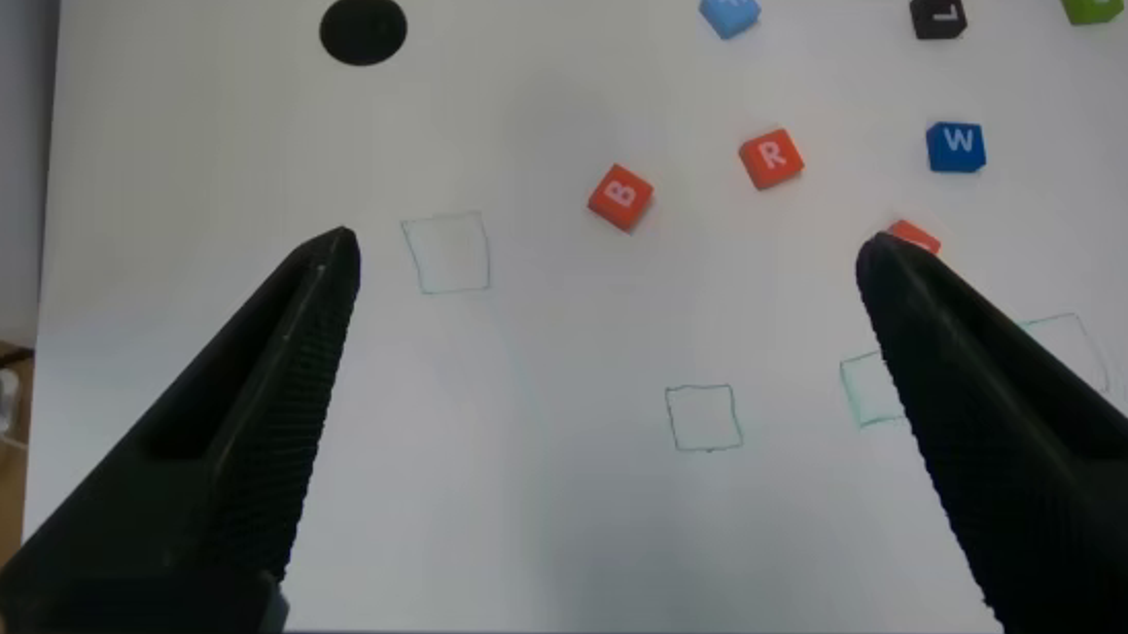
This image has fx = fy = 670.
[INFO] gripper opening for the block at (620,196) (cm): 3.2
